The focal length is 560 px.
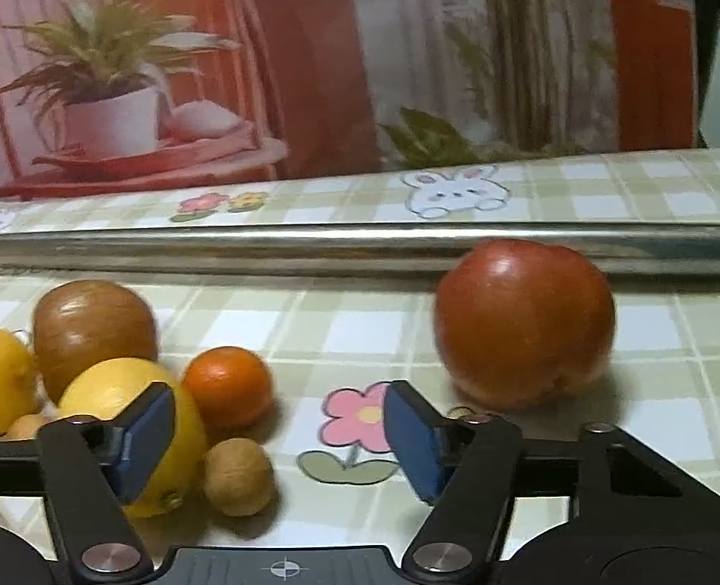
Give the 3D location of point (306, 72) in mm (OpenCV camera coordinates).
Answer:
(-57, -247, 606)

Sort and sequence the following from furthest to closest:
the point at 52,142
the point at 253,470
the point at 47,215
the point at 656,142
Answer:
1. the point at 52,142
2. the point at 656,142
3. the point at 47,215
4. the point at 253,470

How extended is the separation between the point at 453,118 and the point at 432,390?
0.45 meters

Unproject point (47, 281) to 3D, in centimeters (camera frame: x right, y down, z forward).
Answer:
(-22.7, -0.6, 36.9)

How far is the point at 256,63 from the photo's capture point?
1.984 ft

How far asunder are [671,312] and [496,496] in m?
0.22

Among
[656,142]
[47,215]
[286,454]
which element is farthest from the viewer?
[656,142]

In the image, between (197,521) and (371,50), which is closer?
(197,521)

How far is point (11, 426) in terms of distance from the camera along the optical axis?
0.683ft

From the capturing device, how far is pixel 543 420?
0.690 ft

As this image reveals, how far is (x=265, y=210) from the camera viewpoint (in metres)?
0.41

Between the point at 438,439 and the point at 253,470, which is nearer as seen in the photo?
the point at 438,439

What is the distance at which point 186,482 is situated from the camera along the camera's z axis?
0.585 feet

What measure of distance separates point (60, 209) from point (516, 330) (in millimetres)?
474

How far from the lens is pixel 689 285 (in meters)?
0.26

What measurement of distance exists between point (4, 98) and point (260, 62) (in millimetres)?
383

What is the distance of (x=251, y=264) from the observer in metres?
0.32

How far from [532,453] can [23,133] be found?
809 mm

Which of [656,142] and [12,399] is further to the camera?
[656,142]

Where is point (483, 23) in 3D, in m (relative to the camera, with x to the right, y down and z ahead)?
(0.139, -0.282, 0.546)

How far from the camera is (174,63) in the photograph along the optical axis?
1.997 feet

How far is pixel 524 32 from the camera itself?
0.54 m

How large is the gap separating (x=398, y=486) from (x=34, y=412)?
0.579ft
